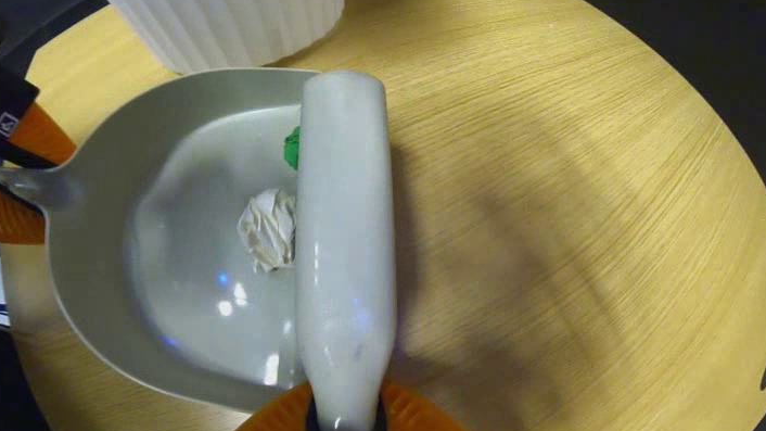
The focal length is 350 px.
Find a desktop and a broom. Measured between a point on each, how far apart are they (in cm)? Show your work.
Desktop: at (560, 208), depth ≈ 21.5 cm
Broom: at (344, 231), depth ≈ 12.1 cm
Offset across the image ≈ 16.3 cm
Depth offset = 21.5 - 12.1 = 9.4 cm
Straight-line distance = √(offset across the image² + depth offset²) = √(16.3² + 9.4²) = 18.8 cm
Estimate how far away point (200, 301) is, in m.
0.201
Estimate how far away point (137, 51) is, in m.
0.284
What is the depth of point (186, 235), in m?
0.212
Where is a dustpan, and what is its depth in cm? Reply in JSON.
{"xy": [167, 264], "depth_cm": 20.8}
